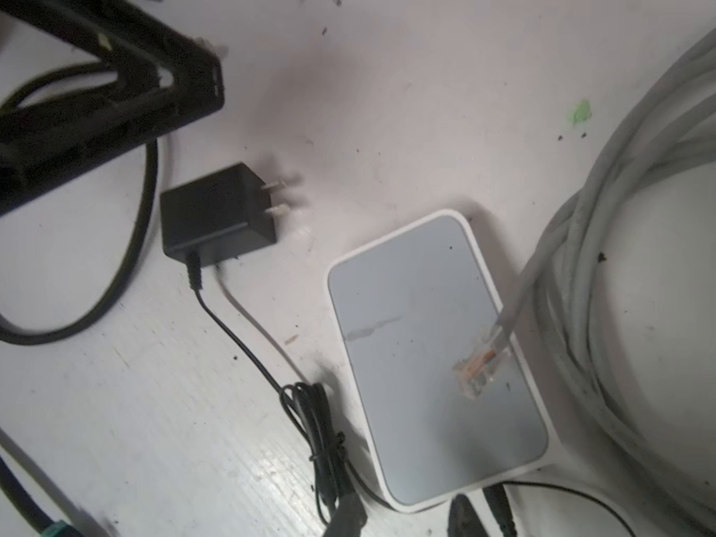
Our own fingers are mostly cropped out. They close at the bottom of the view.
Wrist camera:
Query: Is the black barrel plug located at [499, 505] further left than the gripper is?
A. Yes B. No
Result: B
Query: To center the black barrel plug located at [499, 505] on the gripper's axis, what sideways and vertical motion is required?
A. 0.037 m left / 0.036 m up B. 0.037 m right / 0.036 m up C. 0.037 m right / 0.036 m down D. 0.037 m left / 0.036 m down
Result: C
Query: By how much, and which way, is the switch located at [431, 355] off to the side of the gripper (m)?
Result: 0.012 m right
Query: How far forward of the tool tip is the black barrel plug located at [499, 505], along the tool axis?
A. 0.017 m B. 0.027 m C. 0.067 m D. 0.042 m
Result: B
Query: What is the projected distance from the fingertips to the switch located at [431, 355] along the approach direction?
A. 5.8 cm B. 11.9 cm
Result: A
